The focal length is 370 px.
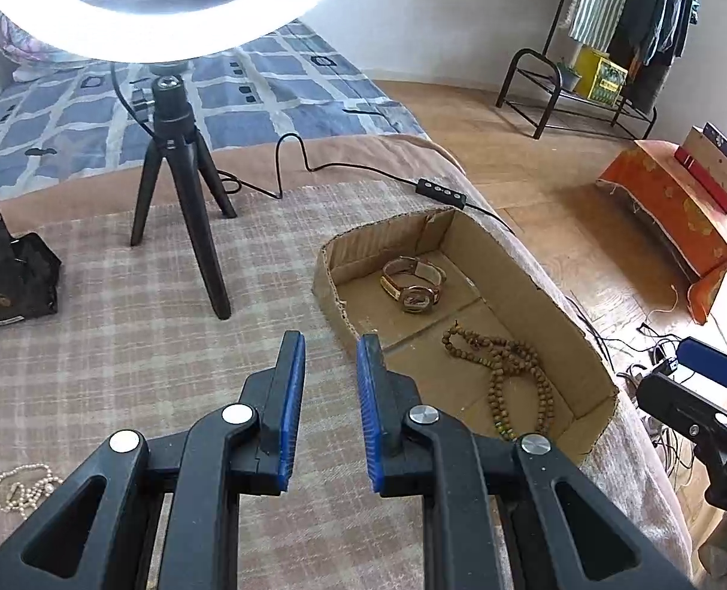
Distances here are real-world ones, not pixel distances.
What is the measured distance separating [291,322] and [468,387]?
0.166m

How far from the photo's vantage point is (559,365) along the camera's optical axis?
31.4cm

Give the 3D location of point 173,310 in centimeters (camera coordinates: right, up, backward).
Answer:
(-16.8, -1.7, -29.9)

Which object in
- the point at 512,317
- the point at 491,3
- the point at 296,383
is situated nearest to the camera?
the point at 296,383

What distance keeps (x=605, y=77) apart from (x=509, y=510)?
226.4cm

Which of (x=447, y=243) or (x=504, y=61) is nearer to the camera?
(x=447, y=243)

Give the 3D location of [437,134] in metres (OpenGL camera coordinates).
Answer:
(0.293, 0.601, -1.297)

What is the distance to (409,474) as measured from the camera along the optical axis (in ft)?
0.224

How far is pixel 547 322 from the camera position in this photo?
0.317m

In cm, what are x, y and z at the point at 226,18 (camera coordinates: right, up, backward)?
(-7.9, 16.3, -16.3)

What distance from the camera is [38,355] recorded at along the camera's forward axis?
231 mm

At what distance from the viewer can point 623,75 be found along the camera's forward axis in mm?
1460

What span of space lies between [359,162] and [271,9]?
321mm

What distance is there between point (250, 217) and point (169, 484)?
356 millimetres

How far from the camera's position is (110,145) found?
439 millimetres

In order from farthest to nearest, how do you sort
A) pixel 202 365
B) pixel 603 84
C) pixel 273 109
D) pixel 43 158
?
pixel 603 84
pixel 273 109
pixel 43 158
pixel 202 365

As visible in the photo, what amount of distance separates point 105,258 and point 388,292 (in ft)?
0.949

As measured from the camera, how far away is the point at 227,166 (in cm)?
42.9

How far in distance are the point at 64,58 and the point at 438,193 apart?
0.977m

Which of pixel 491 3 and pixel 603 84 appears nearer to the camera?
pixel 491 3

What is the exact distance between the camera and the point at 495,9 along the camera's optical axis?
4.565 feet

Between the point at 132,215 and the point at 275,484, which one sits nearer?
the point at 275,484

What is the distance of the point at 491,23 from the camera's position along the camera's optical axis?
1460mm
